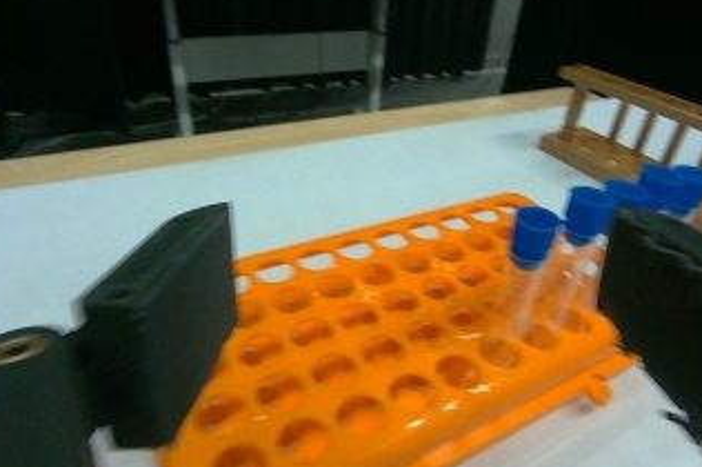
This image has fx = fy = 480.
- To bring the blue cap at [538, 221] to the orange rack at [358, 392], should the robot move it toward the left or the right side of the image?
= left
- Which way does the orange rack at [358, 392] have to go in the picture to reach the blue cap at [538, 221]? Up or down?
= up
- if the fingers only open to 3cm, is the blue cap at [538, 221] too wide for them? Write 1 for yes and 0 for no.
= 0
